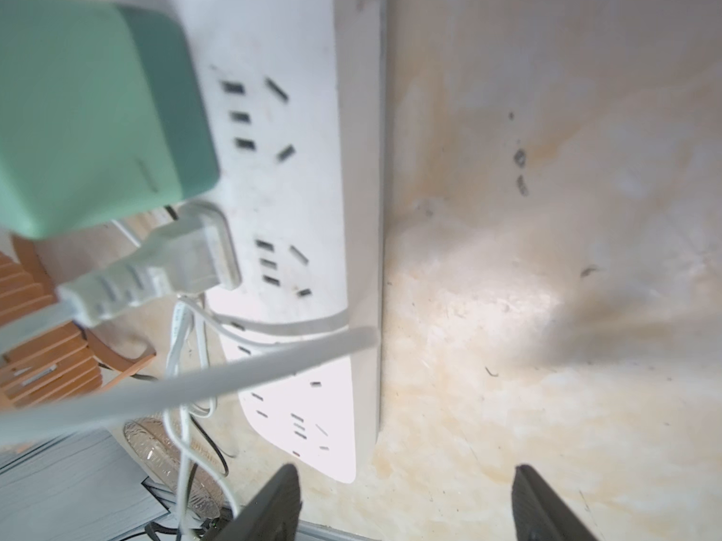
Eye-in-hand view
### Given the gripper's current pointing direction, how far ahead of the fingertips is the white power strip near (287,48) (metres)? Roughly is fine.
0.02 metres.

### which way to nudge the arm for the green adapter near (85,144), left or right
Left.

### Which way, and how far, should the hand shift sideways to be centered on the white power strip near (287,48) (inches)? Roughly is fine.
Left: 1 inch.

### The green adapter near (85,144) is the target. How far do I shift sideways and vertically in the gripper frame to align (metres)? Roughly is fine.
Go 0.07 metres to the left and 0.08 metres up.

